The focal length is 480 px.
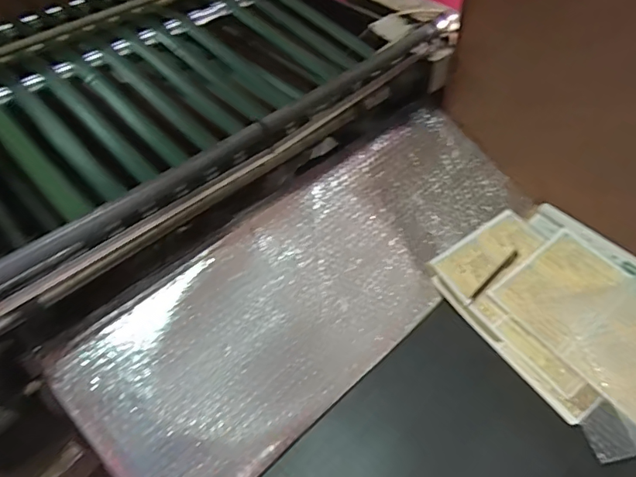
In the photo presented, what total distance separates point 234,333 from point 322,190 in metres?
0.28

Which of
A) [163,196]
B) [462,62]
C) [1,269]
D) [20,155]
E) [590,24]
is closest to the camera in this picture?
[1,269]

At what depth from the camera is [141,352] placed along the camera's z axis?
67.2cm

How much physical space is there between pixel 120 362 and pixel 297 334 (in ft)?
0.81

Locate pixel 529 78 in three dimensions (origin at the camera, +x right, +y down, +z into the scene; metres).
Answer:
(0.376, -0.284, 0.827)

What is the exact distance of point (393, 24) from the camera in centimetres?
94.4

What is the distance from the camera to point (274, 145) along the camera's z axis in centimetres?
73.3

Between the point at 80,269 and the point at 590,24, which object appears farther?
the point at 590,24

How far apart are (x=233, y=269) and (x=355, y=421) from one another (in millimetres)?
293

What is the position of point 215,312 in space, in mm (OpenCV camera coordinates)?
(-152, 110, 723)

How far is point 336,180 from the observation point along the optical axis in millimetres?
846

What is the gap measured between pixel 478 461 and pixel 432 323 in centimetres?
21.2

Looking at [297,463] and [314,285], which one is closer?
[297,463]

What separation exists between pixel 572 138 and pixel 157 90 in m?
0.79

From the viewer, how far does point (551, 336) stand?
72.9cm

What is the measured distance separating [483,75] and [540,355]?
0.51 meters

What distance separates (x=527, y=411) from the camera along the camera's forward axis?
672 mm

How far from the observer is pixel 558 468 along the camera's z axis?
62.0cm

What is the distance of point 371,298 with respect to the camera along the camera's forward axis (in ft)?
2.56

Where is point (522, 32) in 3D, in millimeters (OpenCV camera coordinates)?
(346, -347, 786)

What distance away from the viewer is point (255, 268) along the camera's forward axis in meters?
0.76

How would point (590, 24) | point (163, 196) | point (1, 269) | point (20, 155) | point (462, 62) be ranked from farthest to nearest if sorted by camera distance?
1. point (20, 155)
2. point (462, 62)
3. point (590, 24)
4. point (163, 196)
5. point (1, 269)
